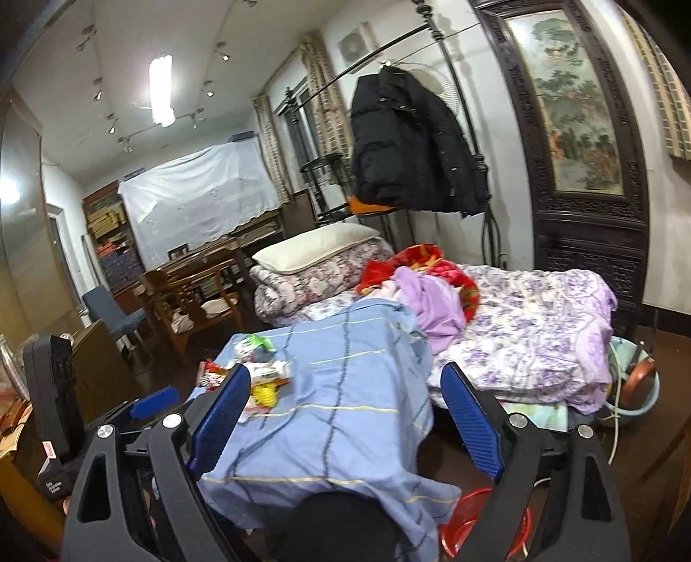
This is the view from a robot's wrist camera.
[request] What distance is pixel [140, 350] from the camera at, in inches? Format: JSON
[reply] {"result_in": 90.4}
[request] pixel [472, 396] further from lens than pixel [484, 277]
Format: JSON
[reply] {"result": false}
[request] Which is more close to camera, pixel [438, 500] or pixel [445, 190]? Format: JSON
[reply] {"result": "pixel [438, 500]"}
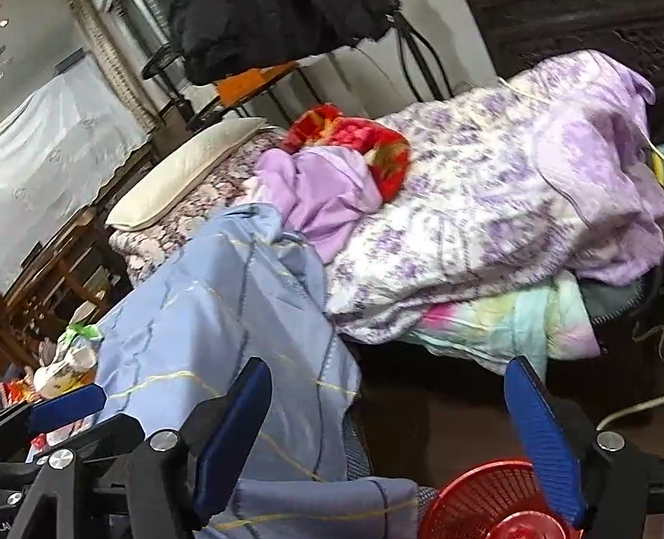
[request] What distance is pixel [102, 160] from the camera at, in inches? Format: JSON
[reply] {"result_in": 115.3}
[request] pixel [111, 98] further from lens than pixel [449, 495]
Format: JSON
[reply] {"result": true}
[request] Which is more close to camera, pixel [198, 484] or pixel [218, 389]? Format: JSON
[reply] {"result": "pixel [198, 484]"}
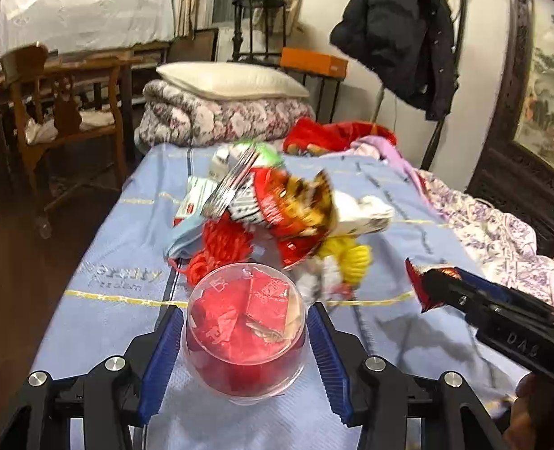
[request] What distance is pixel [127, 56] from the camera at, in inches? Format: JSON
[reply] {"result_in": 46.3}
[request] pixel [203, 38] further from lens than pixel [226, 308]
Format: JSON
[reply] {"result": true}
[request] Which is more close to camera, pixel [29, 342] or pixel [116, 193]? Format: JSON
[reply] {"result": "pixel [29, 342]"}
